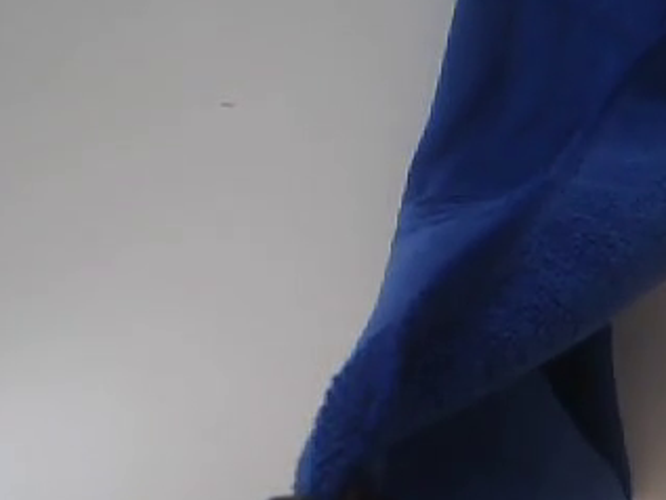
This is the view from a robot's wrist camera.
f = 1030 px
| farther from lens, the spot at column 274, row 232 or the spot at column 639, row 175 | the spot at column 274, row 232 |
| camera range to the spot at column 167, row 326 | 17.3 inches |
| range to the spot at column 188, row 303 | 17.1 inches |
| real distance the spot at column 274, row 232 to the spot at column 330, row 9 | 3.5 inches |
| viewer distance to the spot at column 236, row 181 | 16.7 inches |
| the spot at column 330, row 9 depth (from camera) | 16.0 inches |
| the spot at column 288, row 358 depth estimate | 16.4 inches |
